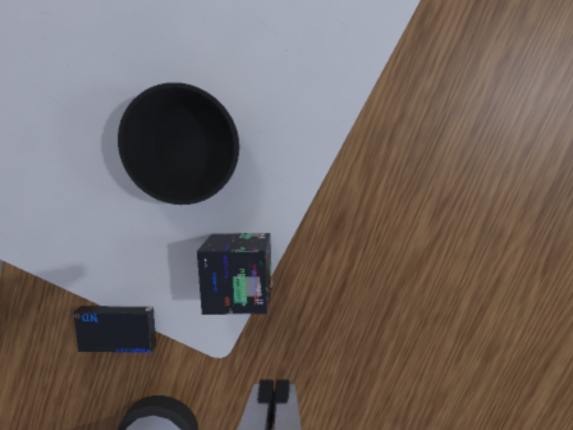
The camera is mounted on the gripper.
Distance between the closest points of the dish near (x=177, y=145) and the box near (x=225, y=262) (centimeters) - 4.1 centimeters
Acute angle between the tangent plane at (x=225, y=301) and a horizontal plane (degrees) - 0 deg
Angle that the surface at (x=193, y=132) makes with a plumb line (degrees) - 90 deg
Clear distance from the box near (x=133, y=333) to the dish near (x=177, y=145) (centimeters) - 13.4 centimeters
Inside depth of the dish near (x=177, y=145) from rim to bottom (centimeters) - 4.4 centimeters
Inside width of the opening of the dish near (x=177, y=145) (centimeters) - 10.0 centimeters
